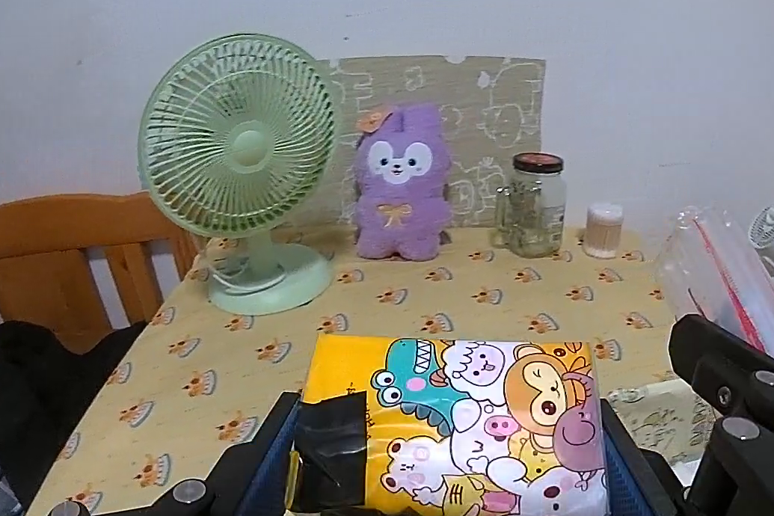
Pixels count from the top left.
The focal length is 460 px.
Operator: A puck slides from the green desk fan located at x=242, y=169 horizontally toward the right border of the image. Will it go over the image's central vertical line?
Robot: yes
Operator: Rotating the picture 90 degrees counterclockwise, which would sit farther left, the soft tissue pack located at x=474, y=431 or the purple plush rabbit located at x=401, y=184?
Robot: the purple plush rabbit
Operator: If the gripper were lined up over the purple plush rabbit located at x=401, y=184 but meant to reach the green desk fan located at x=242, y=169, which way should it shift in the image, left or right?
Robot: left
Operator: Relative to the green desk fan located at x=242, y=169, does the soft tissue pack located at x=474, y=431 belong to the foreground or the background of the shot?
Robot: the foreground
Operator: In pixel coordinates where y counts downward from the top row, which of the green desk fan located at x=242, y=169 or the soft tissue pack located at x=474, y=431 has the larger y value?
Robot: the soft tissue pack
